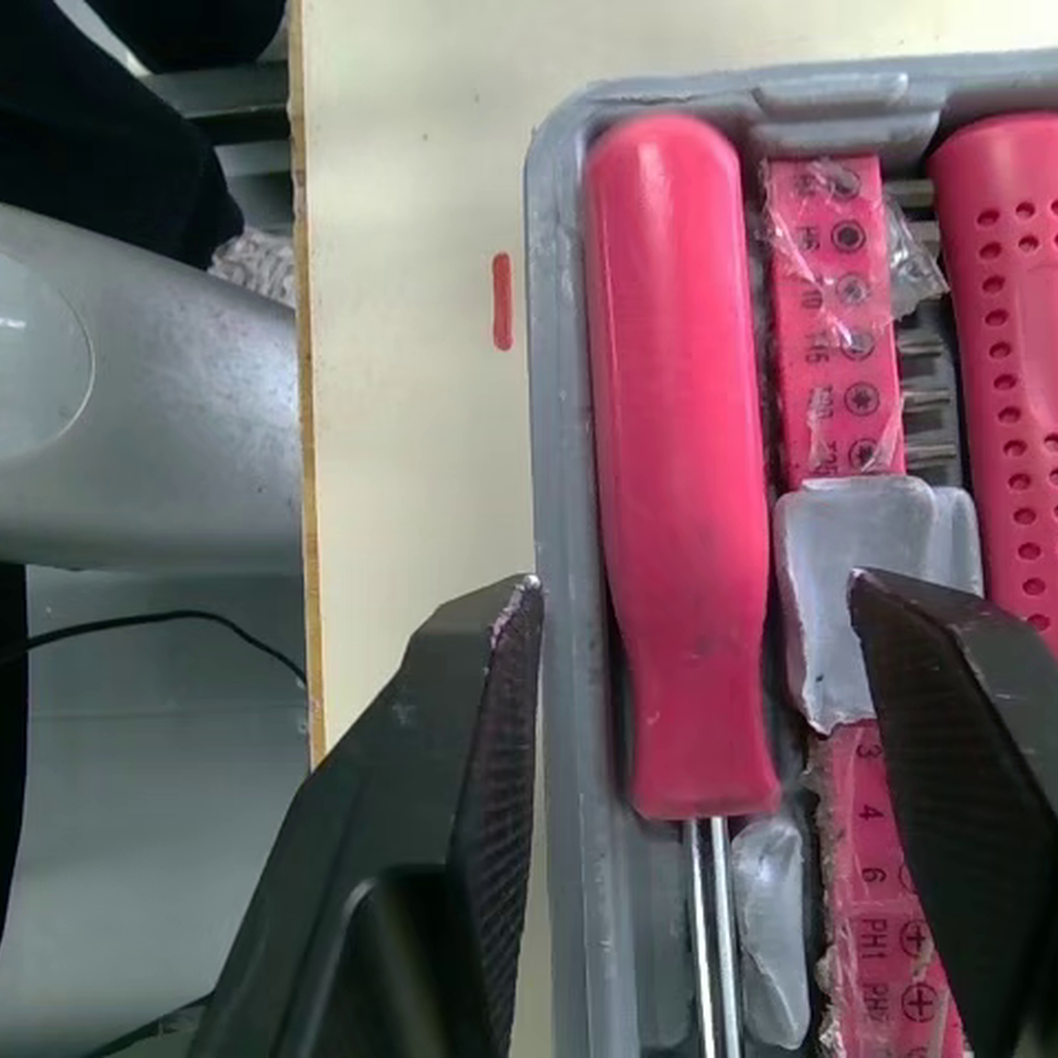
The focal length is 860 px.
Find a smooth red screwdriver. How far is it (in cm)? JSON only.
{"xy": [677, 441], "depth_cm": 11.1}
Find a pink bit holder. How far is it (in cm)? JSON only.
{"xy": [834, 307], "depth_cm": 11.8}
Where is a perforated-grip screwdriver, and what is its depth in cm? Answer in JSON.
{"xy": [1043, 422], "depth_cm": 11.2}
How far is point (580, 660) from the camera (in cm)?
11.3
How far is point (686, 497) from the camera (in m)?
0.109
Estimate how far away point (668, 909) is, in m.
0.115
